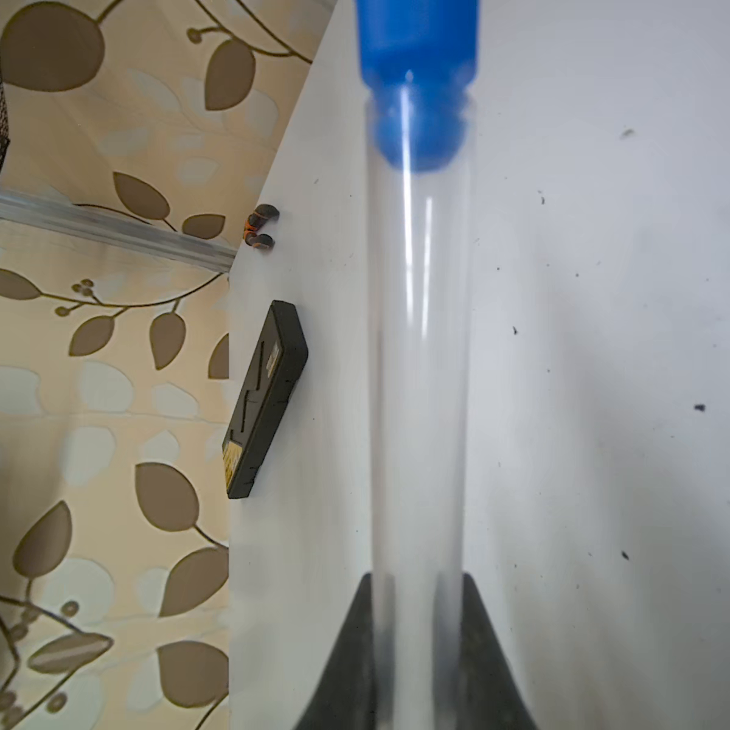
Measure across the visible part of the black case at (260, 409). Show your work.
Actual size: about 24.9 cm
Edge pixels: (229, 497), (296, 311)
Size in the image = sqrt((296 - 229)^2 + (497 - 311)^2) = 198 px
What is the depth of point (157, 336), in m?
0.704
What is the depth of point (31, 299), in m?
0.623
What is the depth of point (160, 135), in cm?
62.9
